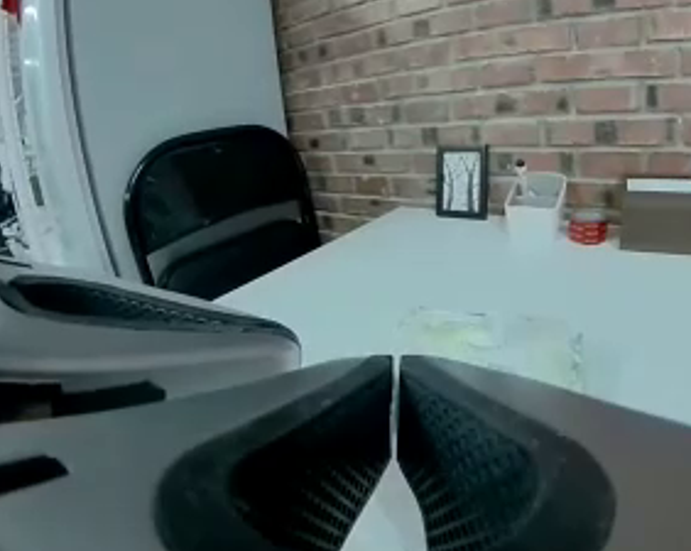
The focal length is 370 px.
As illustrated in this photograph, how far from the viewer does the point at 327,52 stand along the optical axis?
79.9 centimetres

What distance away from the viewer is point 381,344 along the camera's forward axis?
41.9 cm

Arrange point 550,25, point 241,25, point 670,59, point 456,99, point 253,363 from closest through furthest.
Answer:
point 253,363, point 670,59, point 550,25, point 456,99, point 241,25

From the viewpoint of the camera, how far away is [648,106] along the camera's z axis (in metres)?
0.428

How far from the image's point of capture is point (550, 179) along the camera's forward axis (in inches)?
23.00

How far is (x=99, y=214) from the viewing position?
2.066 ft

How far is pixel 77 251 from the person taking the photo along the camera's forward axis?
0.704 m

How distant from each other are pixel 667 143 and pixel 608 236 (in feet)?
0.616

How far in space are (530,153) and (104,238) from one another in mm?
811

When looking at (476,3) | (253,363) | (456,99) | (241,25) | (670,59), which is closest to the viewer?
(253,363)

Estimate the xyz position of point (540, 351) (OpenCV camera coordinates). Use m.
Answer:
(0.147, 0.064, 0.266)

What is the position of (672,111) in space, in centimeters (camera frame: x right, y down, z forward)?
(51.6, -23.5, 40.5)

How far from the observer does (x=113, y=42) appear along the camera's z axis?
54.8 centimetres

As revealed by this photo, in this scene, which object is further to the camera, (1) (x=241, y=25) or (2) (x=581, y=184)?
(1) (x=241, y=25)

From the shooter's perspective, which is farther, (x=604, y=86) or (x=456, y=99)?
(x=456, y=99)

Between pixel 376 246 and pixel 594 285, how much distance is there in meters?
0.368

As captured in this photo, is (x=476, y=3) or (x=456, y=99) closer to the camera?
(x=476, y=3)

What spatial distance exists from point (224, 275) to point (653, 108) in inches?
33.99

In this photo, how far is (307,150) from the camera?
3.222 feet

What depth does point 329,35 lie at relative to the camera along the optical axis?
773 millimetres

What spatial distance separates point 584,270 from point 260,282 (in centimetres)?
48.6

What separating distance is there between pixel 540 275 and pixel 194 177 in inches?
25.11

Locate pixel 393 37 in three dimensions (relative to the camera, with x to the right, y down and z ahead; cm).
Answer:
(9.0, -50.0, 67.1)
